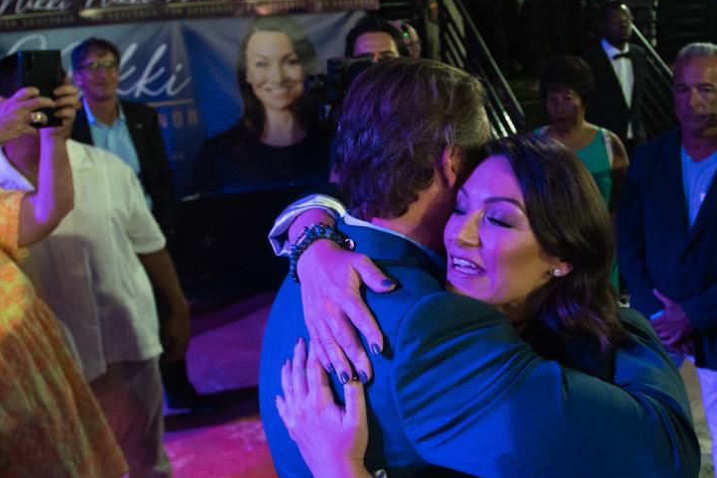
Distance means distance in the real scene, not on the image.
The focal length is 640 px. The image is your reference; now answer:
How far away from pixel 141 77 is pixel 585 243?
5154mm

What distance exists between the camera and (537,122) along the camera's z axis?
7.37 m

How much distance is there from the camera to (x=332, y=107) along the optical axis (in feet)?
7.51

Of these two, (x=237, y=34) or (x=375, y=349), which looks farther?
(x=237, y=34)

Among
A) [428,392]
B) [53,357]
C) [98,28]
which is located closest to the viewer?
[428,392]

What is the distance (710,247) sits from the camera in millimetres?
2580

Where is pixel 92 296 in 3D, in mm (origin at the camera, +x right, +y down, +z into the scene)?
(-1107, 229, 2797)

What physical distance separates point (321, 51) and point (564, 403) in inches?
212

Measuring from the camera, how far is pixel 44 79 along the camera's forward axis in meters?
2.32

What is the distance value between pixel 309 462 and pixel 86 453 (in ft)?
5.27

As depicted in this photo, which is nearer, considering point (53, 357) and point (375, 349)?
point (375, 349)

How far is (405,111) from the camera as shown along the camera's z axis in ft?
3.99

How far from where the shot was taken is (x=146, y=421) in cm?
299

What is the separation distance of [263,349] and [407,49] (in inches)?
100

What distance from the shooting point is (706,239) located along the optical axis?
8.47 feet

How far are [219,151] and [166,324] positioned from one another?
2741mm

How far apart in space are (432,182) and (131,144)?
11.8ft

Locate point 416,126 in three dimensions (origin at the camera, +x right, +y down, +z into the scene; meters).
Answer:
(0.11, -0.22, 1.21)

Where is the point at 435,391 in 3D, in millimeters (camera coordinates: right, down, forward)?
(116, 221, 967)

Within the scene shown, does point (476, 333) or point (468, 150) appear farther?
point (468, 150)

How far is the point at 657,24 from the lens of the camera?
8.07 metres

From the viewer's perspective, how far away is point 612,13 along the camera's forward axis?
557 cm

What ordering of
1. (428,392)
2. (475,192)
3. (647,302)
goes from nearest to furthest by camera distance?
(428,392)
(475,192)
(647,302)
